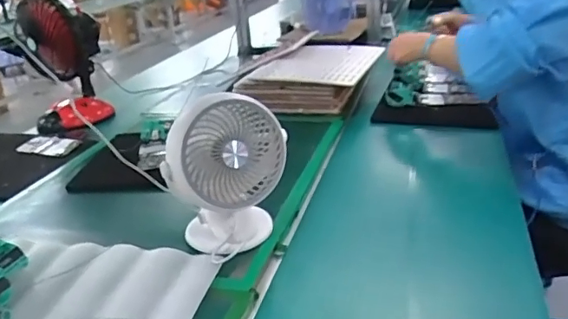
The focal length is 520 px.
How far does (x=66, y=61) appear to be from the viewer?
123.9cm

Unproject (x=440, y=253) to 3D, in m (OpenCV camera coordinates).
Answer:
(0.334, 0.201, 1.138)

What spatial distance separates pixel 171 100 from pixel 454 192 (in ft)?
2.433

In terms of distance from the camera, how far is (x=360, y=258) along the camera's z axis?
1.134m

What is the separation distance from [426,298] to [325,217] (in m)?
0.283

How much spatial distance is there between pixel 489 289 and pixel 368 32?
1.049m

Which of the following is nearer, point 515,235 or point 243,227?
point 243,227

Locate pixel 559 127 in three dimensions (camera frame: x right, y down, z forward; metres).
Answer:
(0.519, -0.060, 1.000)

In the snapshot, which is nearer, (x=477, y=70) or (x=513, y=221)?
(x=477, y=70)

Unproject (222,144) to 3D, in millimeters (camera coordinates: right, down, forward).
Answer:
(-73, -18, 610)

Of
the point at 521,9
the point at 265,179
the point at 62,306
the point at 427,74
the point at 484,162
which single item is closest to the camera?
the point at 62,306

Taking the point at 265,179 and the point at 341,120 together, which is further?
the point at 341,120

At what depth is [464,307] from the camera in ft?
3.750

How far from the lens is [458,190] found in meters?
1.101

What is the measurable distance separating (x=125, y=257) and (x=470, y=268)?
30.60 inches

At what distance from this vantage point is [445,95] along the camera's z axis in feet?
3.950

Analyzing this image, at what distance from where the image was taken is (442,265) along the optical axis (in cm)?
114.2

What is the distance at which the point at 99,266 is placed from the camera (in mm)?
638

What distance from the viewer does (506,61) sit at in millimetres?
893

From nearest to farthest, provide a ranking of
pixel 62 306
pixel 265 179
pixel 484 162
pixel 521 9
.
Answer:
pixel 62 306, pixel 265 179, pixel 521 9, pixel 484 162

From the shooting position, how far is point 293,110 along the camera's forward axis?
116.3cm

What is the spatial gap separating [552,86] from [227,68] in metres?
1.028

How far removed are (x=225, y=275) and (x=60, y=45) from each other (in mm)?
842
